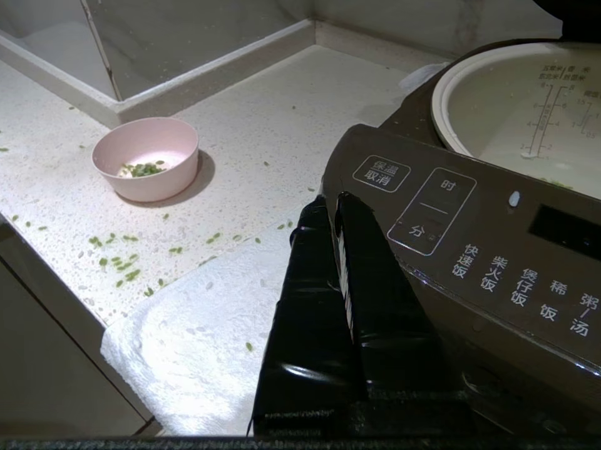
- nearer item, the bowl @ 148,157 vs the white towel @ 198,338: white towel
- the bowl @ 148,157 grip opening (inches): 4.7
